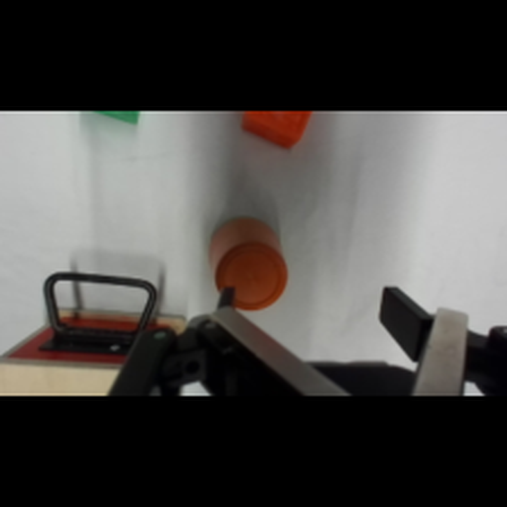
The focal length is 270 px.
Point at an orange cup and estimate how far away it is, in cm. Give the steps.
Position in the image: (245, 254)
Endpoints: (215, 272), (281, 256)
Size in pixels = √((281 − 215)² + (272 − 256)²) = 68 px
Physical size ≈ 5.8 cm
Distance from the camera = focal length × physical size ÷ size in pixels = 270 × 5.8 ÷ 68 = 23.0 cm
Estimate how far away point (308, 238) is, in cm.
31.3
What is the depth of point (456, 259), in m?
0.331
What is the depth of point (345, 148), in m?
0.294
